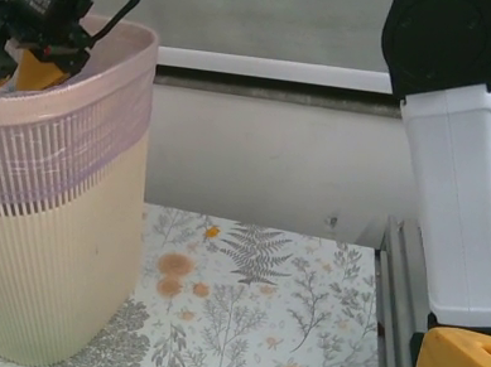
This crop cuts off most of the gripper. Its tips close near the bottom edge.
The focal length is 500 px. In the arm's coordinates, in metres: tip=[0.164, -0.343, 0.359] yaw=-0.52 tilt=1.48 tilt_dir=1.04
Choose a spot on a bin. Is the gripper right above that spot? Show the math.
Bin: at (14, 191)
Going straight down, the gripper lands: below the image
Error right in the image ~ -0.136 m
Error up in the image ~ 0.258 m
Image right, in the arm's axes = (cos(yaw), sin(yaw)) = (cos(-0.52), sin(-0.52)) = (0.868, -0.497)
Image up, in the arm's axes = (-sin(yaw), cos(yaw)) = (0.497, 0.868)
Move = error right * image right + error up * image up = -0.136 * (0.868, -0.497) + 0.258 * (0.497, 0.868) = (0.010, 0.292) m
Goal = tip + move = (0.164, -0.343) + (0.010, 0.292) = (0.174, -0.051) m
Length of the move = sqrt(0.010**2 + 0.292**2) = 0.292 m
Lined up (within 0.02 m)? 0.292 >= 0.02, so no
